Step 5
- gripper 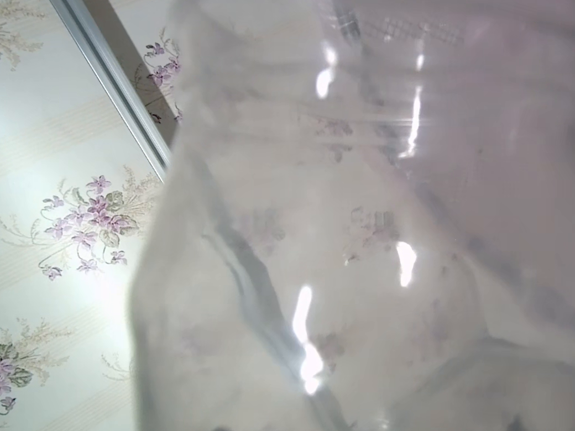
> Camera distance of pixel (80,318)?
582 mm
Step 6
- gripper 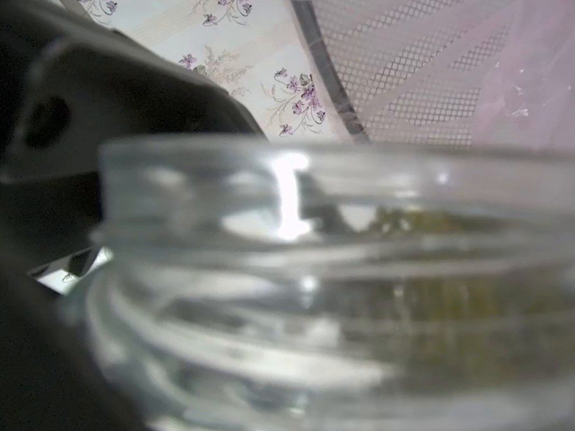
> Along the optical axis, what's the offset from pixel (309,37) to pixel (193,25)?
525 mm
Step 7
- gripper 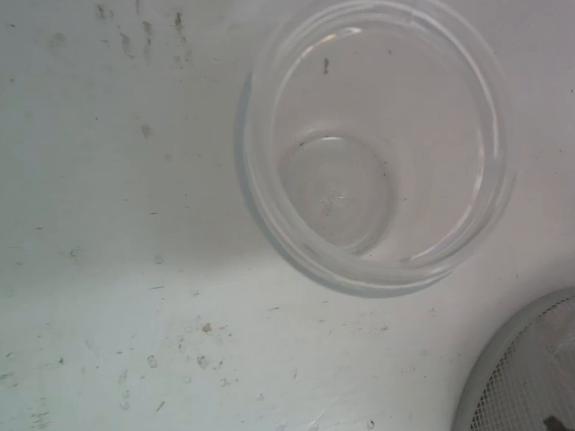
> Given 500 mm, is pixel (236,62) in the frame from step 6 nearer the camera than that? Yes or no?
No
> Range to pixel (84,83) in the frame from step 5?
567 mm
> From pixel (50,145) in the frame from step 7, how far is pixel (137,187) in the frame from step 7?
39 mm
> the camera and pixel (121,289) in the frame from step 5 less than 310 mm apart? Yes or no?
No
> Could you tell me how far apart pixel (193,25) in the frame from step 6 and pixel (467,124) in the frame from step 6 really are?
630 mm
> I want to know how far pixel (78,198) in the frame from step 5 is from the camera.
575 mm
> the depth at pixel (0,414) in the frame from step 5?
571 mm
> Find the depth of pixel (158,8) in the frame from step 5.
576 mm
